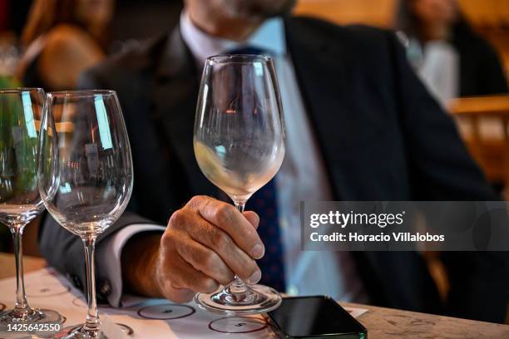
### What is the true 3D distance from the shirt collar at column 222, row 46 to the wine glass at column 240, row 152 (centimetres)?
Approximately 45.9 cm.

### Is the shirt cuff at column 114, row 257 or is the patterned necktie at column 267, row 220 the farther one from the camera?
The patterned necktie.

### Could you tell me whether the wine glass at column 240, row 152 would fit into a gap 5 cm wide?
No.

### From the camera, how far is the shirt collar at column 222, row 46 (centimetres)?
Approximately 125.6 cm.

